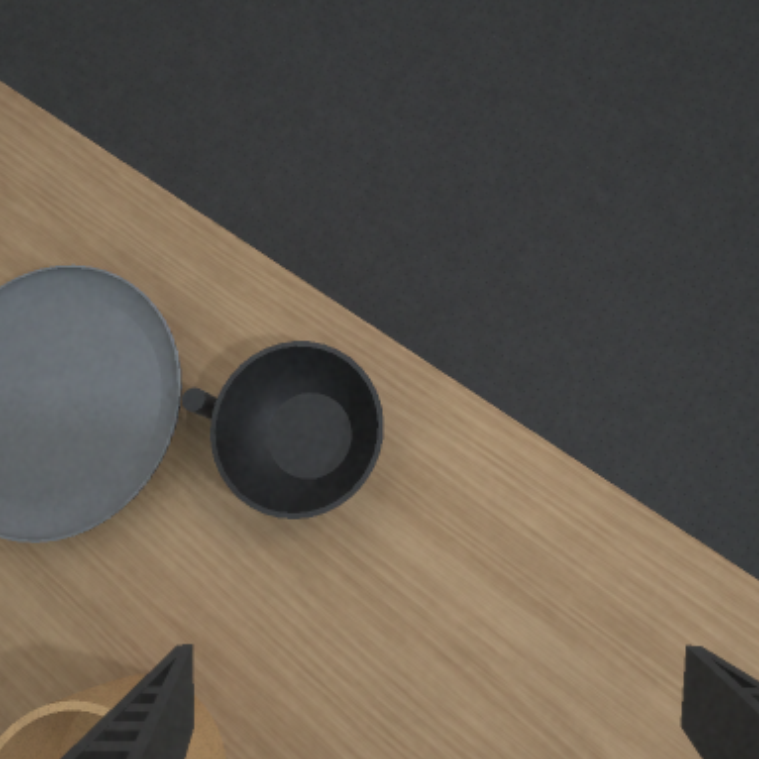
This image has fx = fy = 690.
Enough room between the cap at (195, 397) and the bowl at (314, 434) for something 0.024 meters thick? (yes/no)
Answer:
No
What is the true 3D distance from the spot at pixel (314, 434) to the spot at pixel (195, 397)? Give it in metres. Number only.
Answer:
0.071
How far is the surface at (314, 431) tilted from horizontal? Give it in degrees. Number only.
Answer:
0
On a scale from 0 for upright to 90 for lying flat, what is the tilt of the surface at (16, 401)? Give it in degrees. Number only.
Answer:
90
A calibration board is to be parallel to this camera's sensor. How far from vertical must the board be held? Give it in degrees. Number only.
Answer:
76
